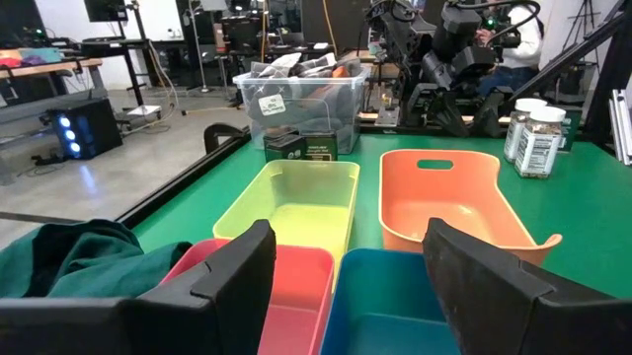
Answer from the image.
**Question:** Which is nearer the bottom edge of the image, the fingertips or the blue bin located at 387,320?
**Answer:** The blue bin located at 387,320

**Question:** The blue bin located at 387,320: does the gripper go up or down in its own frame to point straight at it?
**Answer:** Down

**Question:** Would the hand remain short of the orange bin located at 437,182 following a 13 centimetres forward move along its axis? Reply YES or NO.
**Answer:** YES

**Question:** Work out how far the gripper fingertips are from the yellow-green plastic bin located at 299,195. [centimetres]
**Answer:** About 35.4 centimetres

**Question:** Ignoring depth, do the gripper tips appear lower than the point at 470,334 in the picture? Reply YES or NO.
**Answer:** NO

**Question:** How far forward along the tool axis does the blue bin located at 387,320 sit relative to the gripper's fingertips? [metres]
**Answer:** About 0.124 metres

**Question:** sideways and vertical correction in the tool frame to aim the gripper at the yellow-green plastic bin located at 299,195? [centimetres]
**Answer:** Left 3.9 centimetres, then down 12.1 centimetres

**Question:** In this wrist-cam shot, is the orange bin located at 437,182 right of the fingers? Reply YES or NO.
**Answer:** YES

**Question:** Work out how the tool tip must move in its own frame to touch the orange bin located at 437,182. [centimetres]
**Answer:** Right 15.0 centimetres, then down 9.4 centimetres, then forward 31.2 centimetres

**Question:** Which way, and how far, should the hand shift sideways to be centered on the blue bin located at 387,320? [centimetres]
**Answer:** Right 4.9 centimetres

